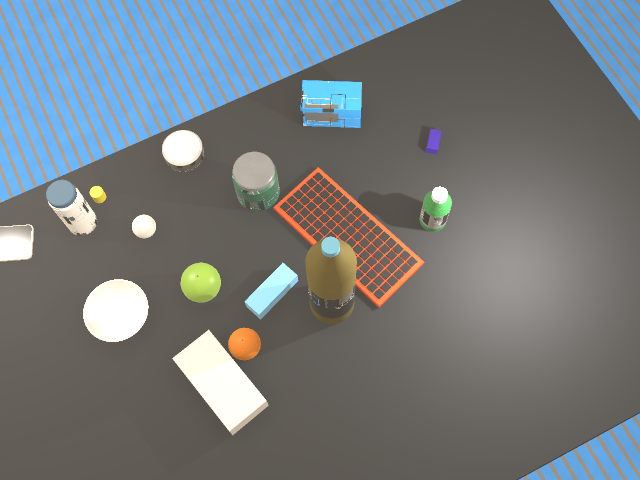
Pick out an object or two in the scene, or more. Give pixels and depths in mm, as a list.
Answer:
- bowl (115, 310): 1588 mm
- jar (71, 207): 1533 mm

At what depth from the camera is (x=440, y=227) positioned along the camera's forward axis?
1.625 m

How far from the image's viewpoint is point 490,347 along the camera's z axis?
154.9cm

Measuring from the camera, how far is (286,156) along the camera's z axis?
1.711 meters

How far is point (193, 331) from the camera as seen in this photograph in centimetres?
157.3

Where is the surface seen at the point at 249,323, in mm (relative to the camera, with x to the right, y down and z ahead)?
(-138, 164, 1577)

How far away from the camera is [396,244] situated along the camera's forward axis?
5.303 feet

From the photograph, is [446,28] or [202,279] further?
[446,28]

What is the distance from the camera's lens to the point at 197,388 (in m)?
1.482

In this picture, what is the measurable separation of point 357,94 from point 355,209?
24.3 cm

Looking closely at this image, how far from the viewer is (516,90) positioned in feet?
5.771

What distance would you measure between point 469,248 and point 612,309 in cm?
29.9

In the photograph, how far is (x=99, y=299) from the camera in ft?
5.209

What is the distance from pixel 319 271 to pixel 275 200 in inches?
13.91

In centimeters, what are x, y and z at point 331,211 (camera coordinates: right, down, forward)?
(2.3, -5.8, 164.3)

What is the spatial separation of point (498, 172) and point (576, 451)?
881 millimetres

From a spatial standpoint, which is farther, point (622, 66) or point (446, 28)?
point (622, 66)

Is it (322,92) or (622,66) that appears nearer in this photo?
(322,92)
